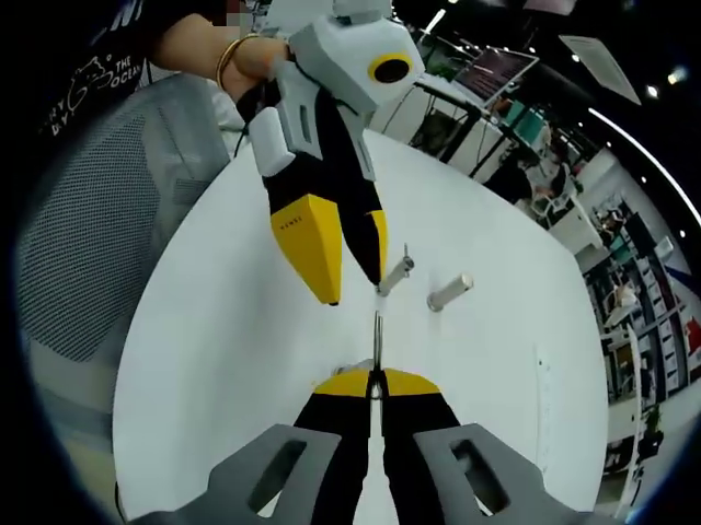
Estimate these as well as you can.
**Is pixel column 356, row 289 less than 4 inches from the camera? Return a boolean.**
False

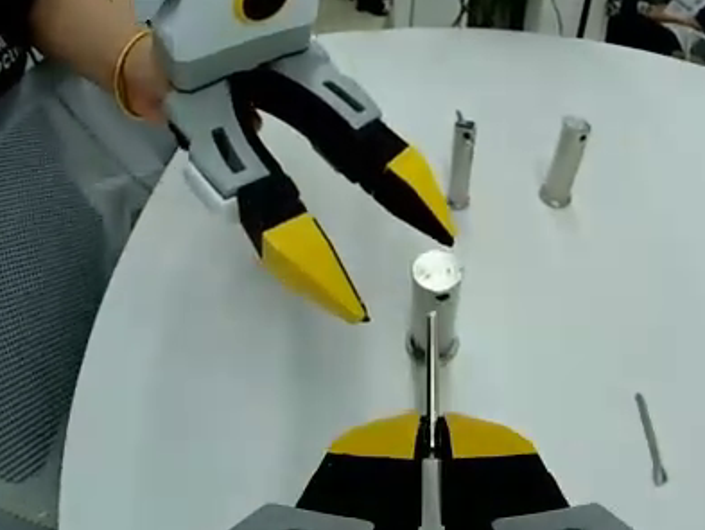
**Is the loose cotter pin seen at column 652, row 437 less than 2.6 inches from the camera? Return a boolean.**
False

